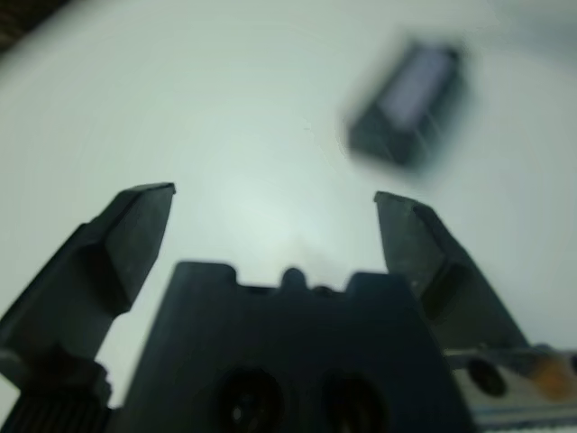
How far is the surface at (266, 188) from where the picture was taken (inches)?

I'd estimate 8.4in.

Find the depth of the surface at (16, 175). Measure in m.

About 0.287m from the camera.

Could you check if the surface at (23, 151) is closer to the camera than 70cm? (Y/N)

Y.

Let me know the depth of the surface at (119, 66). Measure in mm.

Depth: 352mm.

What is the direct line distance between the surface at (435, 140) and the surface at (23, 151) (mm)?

427mm or so.

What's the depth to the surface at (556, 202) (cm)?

The depth is 16.2cm.

